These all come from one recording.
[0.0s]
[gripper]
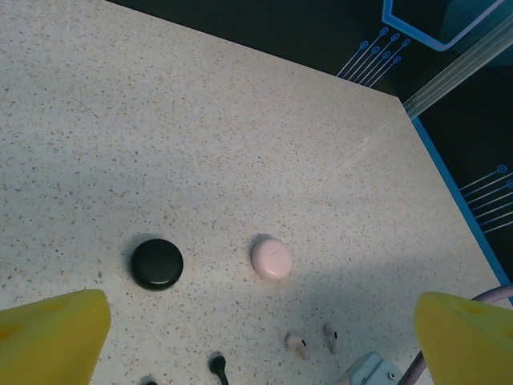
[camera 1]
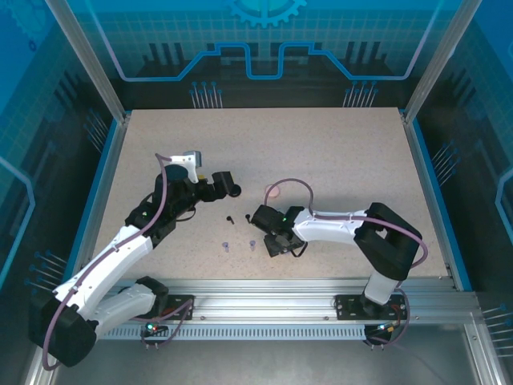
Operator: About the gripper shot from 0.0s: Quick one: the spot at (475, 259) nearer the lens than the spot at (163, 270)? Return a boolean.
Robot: False
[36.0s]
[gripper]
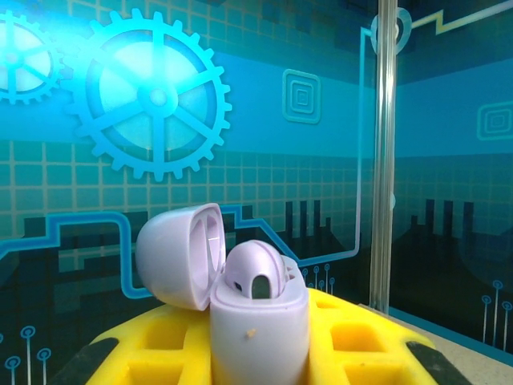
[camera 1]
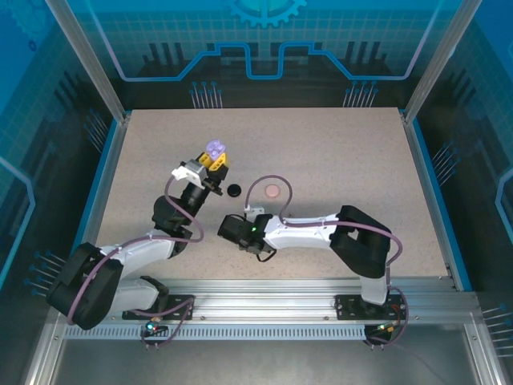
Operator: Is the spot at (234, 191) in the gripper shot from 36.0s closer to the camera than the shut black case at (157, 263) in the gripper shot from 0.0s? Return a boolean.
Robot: False
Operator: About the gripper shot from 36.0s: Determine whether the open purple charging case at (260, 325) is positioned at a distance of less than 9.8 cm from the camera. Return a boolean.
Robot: True
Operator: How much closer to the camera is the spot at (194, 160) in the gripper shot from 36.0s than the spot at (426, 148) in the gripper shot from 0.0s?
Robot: 19.5 cm
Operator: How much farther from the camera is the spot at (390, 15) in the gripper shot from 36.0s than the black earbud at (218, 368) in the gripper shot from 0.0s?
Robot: 53.6 cm
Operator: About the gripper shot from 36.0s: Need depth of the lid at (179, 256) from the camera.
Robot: About 6.0 cm
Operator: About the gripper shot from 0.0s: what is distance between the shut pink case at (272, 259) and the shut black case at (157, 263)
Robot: About 12.6 cm
